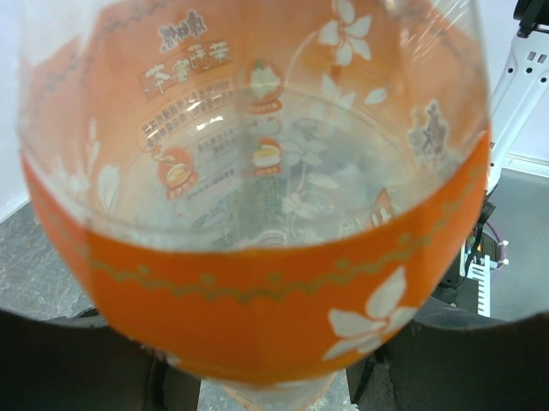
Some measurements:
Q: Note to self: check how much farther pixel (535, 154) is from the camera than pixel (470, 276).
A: It's 18.0 cm deeper.
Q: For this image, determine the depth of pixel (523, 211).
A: The camera is 63.7 cm from pixel (523, 211).
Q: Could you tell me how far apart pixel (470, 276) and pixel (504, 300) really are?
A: 5.7 cm or so.
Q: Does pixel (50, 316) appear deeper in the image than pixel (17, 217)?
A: No
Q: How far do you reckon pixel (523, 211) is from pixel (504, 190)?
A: The distance is about 6.0 cm.
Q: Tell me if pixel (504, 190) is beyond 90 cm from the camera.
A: No
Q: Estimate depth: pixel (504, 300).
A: Looks like 50.9 cm.
